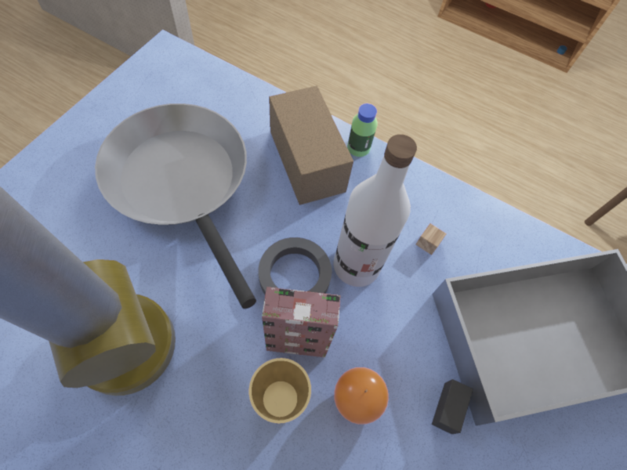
The cup near column 280, row 390 appears at a camera distance of 62.2 centimetres.
In the real scene, the cup near column 280, row 390 and the box near column 299, row 321 are separated by 17.2 centimetres, point to point.
Relative to the camera, the box near column 299, row 321 sits at a depth of 50.1 centimetres.
Checking the bottle near column 363, row 131 against the spot at column 528, row 207, the one with less depth is the bottle near column 363, row 131.
